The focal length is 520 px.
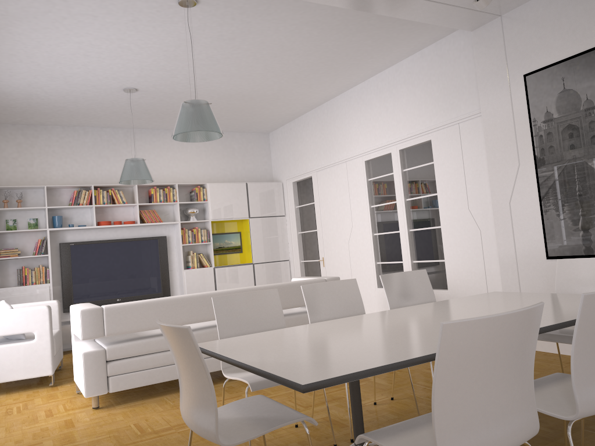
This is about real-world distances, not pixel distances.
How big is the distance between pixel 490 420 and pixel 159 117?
7537 mm

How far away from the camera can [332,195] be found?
27.1ft

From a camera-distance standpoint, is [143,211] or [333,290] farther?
[143,211]

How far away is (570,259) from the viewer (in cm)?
376

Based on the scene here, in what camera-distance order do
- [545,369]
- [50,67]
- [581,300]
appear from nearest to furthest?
[581,300] < [545,369] < [50,67]

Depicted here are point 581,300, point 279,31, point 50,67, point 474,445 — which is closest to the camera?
point 474,445

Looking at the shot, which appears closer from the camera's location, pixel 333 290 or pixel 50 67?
pixel 333 290

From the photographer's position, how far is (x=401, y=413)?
11.6ft

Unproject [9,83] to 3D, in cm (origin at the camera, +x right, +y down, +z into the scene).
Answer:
(-349, -156, 624)

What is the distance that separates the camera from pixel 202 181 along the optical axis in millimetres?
9342

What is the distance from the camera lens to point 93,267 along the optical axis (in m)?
8.13

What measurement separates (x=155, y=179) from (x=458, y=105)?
5308mm

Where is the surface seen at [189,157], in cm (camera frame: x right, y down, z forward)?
(-194, -99, 927)

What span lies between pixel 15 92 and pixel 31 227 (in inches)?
86.8

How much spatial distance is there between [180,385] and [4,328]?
3804mm

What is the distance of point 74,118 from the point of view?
7913 mm

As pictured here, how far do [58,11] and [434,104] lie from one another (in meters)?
4.16

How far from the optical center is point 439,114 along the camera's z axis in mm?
6167

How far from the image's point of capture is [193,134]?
15.6 ft

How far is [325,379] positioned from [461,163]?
4.63 m

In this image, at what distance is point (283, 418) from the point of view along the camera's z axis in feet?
7.10

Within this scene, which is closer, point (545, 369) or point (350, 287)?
point (350, 287)

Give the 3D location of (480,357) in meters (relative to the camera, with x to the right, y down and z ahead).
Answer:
(0.57, 0.45, 1.60)
